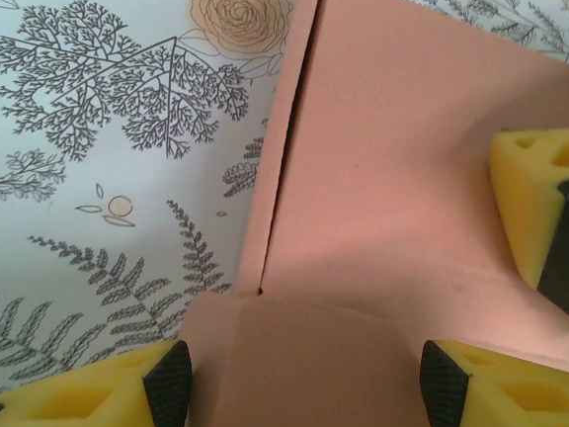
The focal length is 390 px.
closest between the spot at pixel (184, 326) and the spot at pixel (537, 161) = the spot at pixel (537, 161)
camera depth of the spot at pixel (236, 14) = 155mm
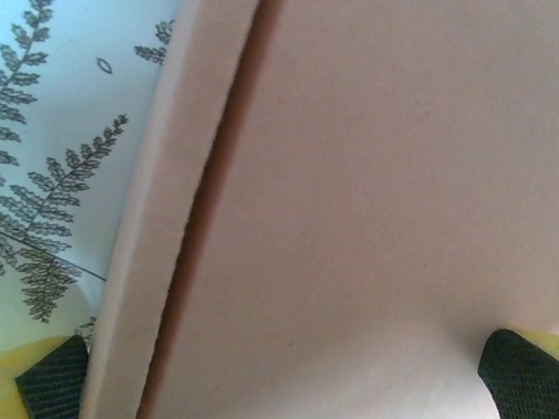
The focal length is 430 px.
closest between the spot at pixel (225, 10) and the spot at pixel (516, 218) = the spot at pixel (225, 10)
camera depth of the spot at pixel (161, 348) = 85mm
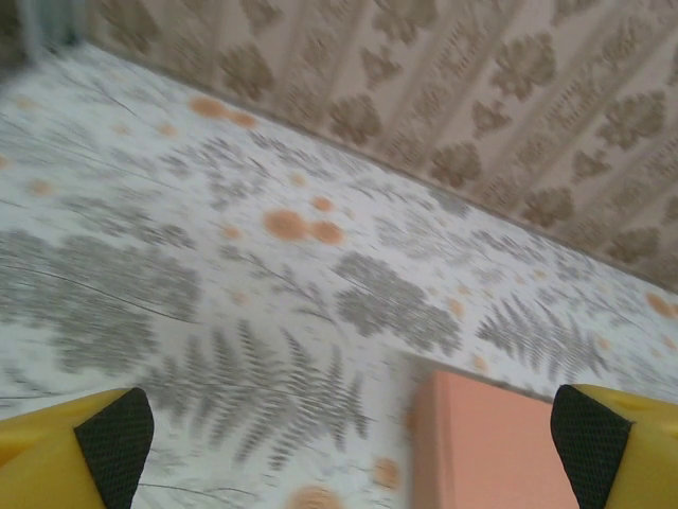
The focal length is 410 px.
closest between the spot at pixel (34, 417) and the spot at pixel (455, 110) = the spot at pixel (34, 417)
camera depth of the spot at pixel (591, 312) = 472mm
